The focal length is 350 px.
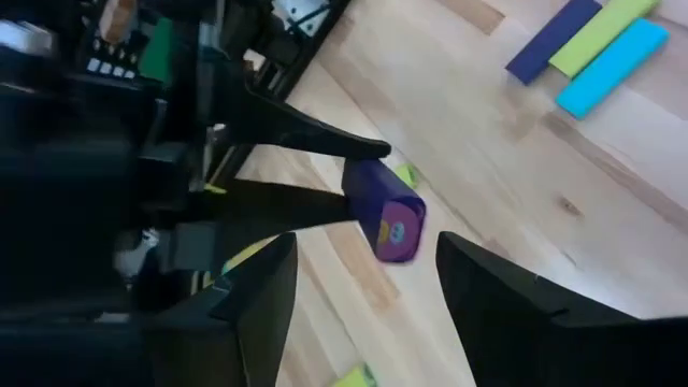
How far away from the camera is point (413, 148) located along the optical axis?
37.9cm

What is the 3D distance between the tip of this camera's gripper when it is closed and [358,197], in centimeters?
3.8

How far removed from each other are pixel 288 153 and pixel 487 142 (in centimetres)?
28.5

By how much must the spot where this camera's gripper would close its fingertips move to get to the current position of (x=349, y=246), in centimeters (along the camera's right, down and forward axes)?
(-0.1, 4.9, 31.0)

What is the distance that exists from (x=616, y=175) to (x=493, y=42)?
0.163m

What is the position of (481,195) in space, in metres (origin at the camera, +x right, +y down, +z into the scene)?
(0.130, 0.005, 0.327)

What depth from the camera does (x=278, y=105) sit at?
0.137m

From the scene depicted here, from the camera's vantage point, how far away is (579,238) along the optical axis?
0.273m

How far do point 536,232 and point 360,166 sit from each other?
0.217 metres

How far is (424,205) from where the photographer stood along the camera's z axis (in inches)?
4.32

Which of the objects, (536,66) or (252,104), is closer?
(252,104)

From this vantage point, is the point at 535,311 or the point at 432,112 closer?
the point at 535,311

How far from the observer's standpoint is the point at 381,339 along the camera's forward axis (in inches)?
14.81

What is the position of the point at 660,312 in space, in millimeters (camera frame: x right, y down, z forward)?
(219, 84, 238)

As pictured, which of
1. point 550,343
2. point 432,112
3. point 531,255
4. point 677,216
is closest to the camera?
point 550,343

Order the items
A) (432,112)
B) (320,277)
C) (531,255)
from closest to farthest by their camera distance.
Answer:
(531,255) < (432,112) < (320,277)

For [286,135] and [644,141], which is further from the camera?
[644,141]

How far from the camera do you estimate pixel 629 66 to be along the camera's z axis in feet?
0.835

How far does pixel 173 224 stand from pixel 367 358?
0.316 m

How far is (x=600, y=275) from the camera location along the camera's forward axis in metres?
0.261

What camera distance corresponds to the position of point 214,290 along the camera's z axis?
0.068 m

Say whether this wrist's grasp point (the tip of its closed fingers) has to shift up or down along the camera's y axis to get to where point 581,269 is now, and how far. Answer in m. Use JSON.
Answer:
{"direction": "down", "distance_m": 0.043}

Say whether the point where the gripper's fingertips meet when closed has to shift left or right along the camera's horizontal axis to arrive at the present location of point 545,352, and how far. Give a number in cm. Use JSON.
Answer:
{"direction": "right", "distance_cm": 2.6}

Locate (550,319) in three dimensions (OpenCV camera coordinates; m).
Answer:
(0.036, 0.023, 0.060)

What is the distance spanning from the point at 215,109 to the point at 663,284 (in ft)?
1.001

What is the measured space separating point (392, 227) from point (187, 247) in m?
0.084

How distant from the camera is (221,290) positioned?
0.068 m
